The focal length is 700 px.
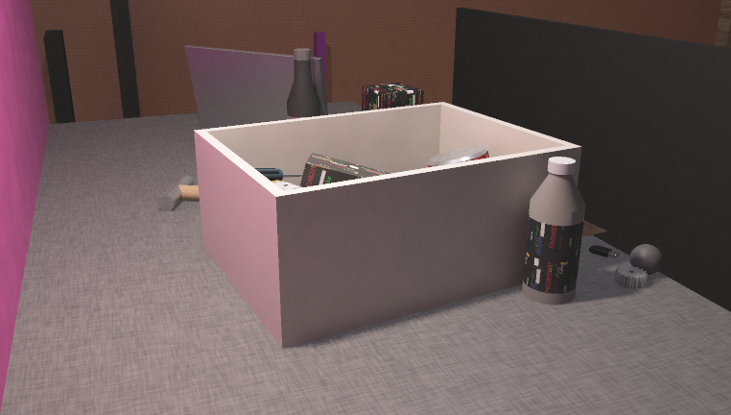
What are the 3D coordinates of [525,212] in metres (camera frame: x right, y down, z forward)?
(0.193, 0.006, 0.848)

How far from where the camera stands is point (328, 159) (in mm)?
937

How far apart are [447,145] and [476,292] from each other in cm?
31.5

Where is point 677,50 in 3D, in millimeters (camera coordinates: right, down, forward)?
(559, -281, 1257)

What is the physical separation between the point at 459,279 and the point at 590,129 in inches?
31.88

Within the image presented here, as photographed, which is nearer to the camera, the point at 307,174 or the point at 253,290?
the point at 253,290

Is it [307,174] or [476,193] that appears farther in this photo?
[307,174]

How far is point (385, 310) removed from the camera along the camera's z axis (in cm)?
79.2

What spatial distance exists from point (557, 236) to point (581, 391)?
0.639 ft

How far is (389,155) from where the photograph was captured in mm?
1075

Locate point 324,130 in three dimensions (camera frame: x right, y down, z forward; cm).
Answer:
(-5.9, -11.2, 100.8)

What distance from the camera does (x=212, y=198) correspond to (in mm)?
900

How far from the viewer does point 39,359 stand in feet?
2.354

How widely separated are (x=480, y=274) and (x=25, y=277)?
57.9cm

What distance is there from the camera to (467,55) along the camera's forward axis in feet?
6.412

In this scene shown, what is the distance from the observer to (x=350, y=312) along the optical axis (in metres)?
0.769

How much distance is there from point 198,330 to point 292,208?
19.3cm

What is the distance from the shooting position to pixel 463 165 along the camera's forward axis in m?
0.782

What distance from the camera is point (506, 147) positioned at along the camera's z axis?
0.968 m

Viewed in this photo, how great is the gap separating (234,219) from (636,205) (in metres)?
0.906
